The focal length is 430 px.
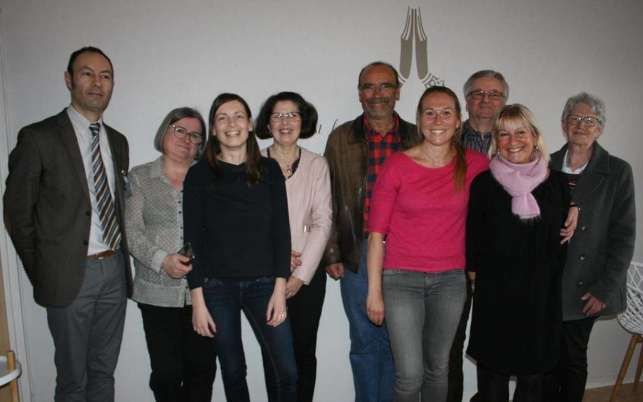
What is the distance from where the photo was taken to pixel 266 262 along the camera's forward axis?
1844mm

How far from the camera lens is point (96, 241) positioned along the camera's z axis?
2.01m

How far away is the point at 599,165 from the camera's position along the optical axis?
2.15 meters

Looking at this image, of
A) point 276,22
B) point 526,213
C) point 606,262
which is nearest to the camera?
point 526,213

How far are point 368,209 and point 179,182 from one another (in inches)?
37.9

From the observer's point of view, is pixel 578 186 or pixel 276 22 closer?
pixel 578 186

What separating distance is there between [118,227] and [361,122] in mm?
1347

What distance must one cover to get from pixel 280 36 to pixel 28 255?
175cm

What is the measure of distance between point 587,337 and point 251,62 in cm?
235

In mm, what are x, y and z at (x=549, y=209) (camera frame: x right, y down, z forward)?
(964, 35, 1827)

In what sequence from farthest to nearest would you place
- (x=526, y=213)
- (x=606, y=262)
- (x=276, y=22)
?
1. (x=276, y=22)
2. (x=606, y=262)
3. (x=526, y=213)

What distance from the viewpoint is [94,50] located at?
81.0 inches

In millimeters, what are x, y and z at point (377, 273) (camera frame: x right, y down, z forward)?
(247, 320, 1918)

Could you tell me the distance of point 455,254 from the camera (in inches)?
74.1

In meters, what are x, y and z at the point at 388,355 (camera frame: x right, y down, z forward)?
(0.37, 0.86, 2.39)

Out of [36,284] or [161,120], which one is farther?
[161,120]

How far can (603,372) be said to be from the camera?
325cm

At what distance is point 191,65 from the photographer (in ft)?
8.15

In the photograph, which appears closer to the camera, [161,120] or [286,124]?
[286,124]

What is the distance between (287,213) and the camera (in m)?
1.91

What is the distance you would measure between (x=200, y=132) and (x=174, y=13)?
31.0 inches

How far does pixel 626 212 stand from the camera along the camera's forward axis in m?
2.12

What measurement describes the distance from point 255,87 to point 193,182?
981 mm
